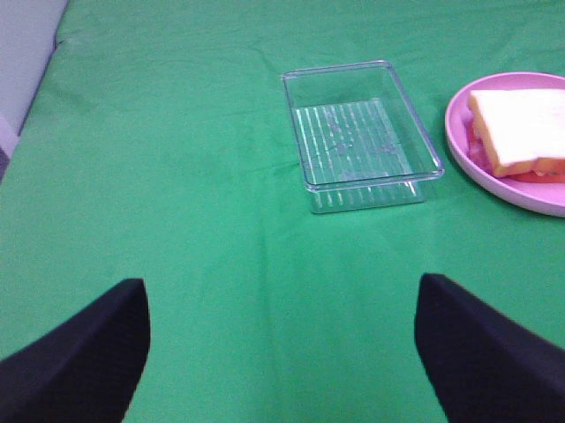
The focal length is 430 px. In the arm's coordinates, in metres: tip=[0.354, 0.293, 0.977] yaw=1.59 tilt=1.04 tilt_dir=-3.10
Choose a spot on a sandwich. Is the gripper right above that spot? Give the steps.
Sandwich: pixel (521, 130)
Going straight down, the gripper lands: below the picture
Error right in the picture ≈ 0.239 m
Error up in the picture ≈ 0.274 m
Picture right, in the arm's axes = (cos(yaw), sin(yaw)) = (cos(1.59), sin(1.59)) = (-0.019, 1.000)
Picture up, in the arm's axes = (-sin(yaw), cos(yaw)) = (-1.000, -0.019)
Move = error right * picture right + error up * picture up = 0.239 * (-0.019, 1.000) + 0.274 * (-1.000, -0.019) = (-0.279, 0.234) m
New position = tip + move = (0.354, 0.293) + (-0.279, 0.234) = (0.075, 0.527) m
Length of the move = sqrt((-0.279)^2 + 0.234^2) = 0.364 m
Lined up (within 0.02 m)? 0.364 >= 0.02, so no
